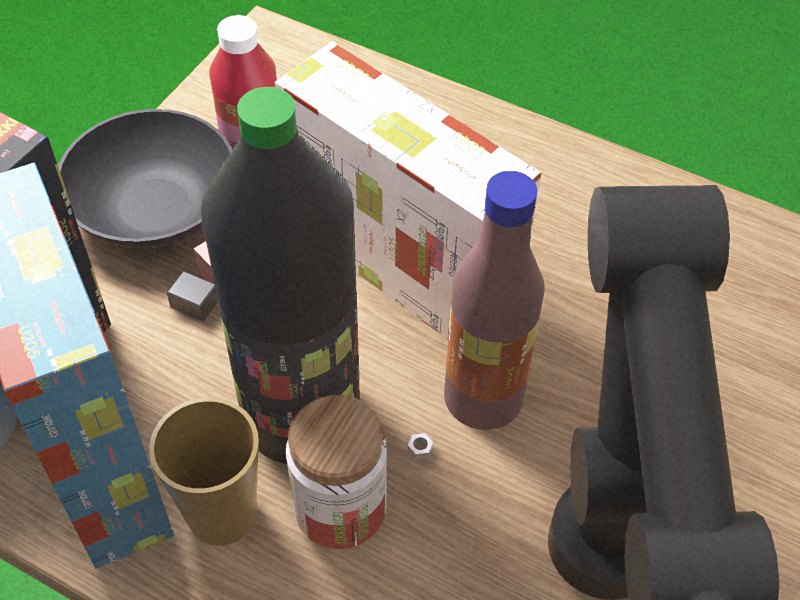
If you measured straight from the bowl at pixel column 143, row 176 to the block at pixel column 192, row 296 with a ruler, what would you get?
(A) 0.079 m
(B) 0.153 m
B

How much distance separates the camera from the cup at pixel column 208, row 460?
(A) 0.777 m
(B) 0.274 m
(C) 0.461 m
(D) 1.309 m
A

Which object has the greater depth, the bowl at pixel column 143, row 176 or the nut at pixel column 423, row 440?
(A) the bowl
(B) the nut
A

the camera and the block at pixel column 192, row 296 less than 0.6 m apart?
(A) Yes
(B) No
B

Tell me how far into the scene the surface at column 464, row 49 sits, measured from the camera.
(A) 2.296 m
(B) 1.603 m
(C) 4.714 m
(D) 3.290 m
A

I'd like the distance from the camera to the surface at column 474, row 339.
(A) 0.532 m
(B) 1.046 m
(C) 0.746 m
C

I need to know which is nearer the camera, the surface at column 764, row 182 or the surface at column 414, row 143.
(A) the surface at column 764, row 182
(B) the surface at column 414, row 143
B

